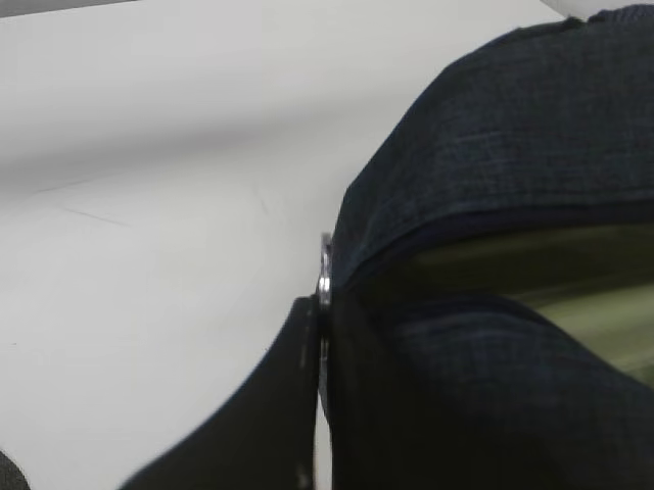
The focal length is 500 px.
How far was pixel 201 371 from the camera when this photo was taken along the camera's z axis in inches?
10.64

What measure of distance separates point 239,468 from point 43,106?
0.438 metres

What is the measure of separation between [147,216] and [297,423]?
298mm

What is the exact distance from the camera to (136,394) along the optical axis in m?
0.260

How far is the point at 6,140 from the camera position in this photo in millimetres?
384

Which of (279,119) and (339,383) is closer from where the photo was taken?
(339,383)

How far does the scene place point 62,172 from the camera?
0.364 metres

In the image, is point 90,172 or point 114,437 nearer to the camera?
point 114,437

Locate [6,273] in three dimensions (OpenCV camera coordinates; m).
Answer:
(-0.194, 0.028, 0.304)

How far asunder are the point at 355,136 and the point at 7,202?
25.6 centimetres

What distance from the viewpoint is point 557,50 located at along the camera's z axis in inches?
6.36

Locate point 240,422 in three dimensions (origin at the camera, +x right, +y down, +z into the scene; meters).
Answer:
(-0.012, 0.027, 0.070)

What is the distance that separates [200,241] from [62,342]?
97 millimetres

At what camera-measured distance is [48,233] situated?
32.6 centimetres

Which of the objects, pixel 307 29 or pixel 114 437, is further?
pixel 307 29

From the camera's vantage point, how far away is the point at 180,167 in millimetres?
375

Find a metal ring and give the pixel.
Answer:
(325,277)

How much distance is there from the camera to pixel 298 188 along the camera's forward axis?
36.8 cm
